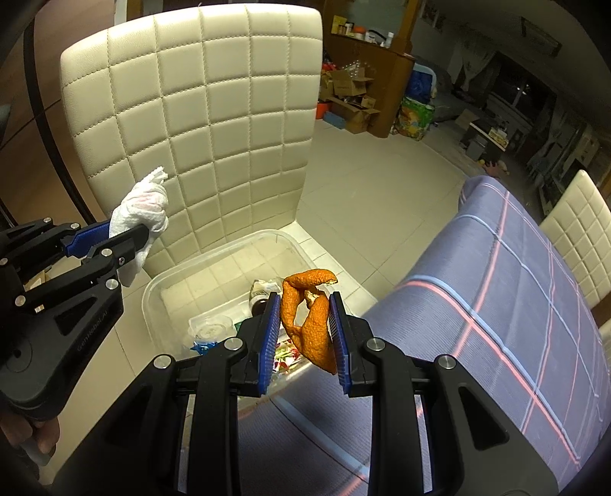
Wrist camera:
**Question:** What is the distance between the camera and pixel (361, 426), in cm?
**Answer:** About 12.1 cm

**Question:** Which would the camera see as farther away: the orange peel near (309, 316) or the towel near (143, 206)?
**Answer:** The towel

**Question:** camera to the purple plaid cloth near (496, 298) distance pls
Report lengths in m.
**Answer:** About 0.198 m

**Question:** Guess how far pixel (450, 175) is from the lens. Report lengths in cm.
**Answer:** About 188.2 cm

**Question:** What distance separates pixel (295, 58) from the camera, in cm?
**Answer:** About 27.8 cm

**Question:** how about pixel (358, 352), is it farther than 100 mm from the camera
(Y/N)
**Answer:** N

